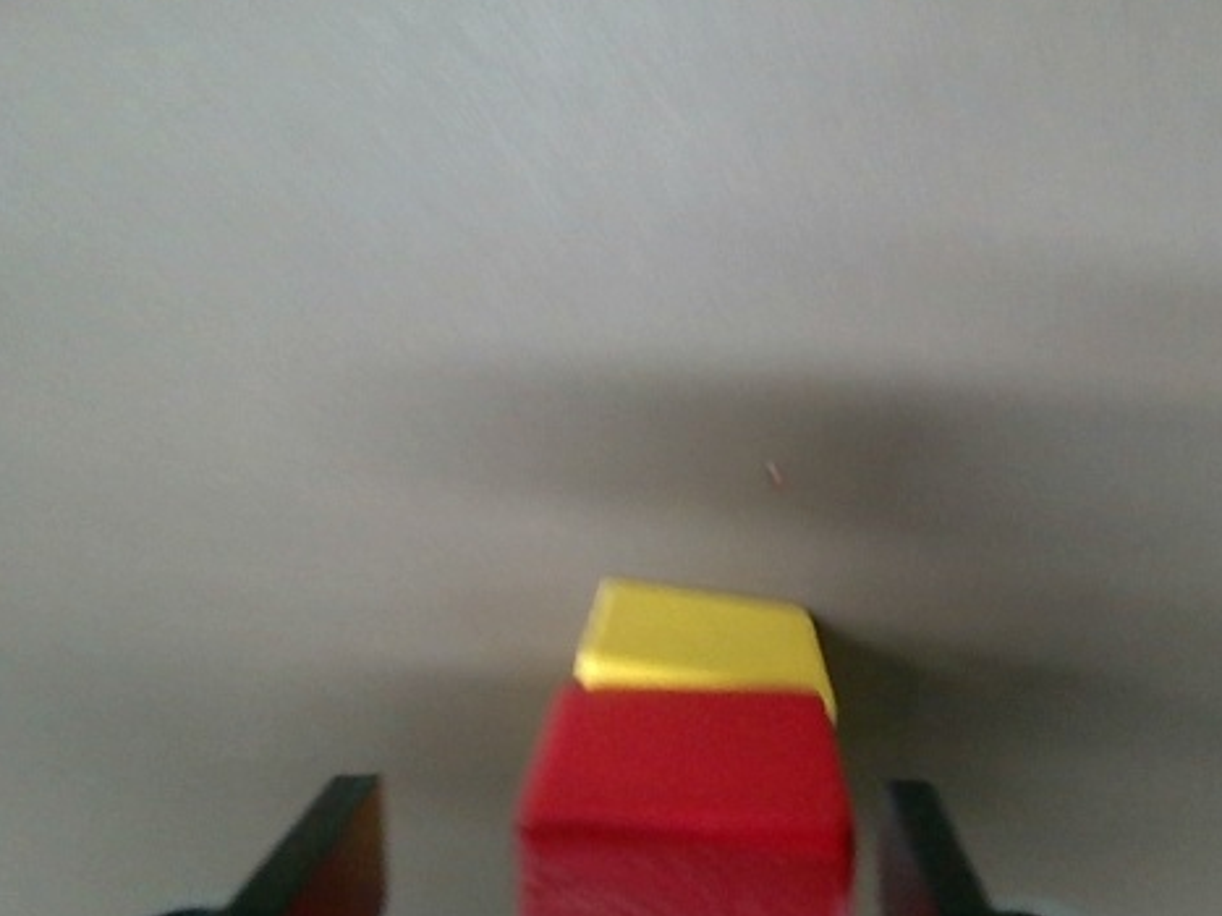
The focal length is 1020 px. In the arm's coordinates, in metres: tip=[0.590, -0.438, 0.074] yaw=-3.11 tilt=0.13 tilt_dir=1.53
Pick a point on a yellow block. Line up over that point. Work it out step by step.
Yellow block: at (650, 637)
Going straight down, the gripper lands at: (632, 816)
Error right in the picture ≈ 0.000 m
Error up in the picture ≈ 0.005 m
Picture right, in the arm's axes = (cos(yaw), sin(yaw)) = (cos(-3.11), sin(-3.11)) = (-1.000, -0.032)
Picture up, in the arm's axes = (-sin(yaw), cos(yaw)) = (0.032, -1.000)
Move = error right * picture right + error up * picture up = 0.000 * (-1.000, -0.032) + 0.005 * (0.032, -1.000) = (0.000, -0.005) m
Target = tip + move = (0.590, -0.438) + (0.000, -0.005) = (0.590, -0.443) m
Length of the move = sqrt(0.000^2 + (-0.005)^2) = 0.005 m
Already lined up (within 0.02 m)? 0.005 < 0.02, so yes
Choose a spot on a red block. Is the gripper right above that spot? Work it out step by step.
Red block: at (684, 815)
Going straight down, the gripper lands at: (632, 816)
Error right in the picture ≈ 0.009 m
Error up in the picture ≈ 0.003 m
Picture right, in the arm's axes = (cos(yaw), sin(yaw)) = (cos(-3.11), sin(-3.11)) = (-1.000, -0.032)
Picture up, in the arm's axes = (-sin(yaw), cos(yaw)) = (0.032, -1.000)
Move = error right * picture right + error up * picture up = 0.009 * (-1.000, -0.032) + 0.003 * (0.032, -1.000) = (-0.009, -0.003) m
Target = tip + move = (0.590, -0.438) + (-0.009, -0.003) = (0.581, -0.441) m
Length of the move = sqrt((-0.009)^2 + (-0.003)^2) = 0.009 m
Lined up (within 0.02 m)? 0.009 < 0.02, so yes
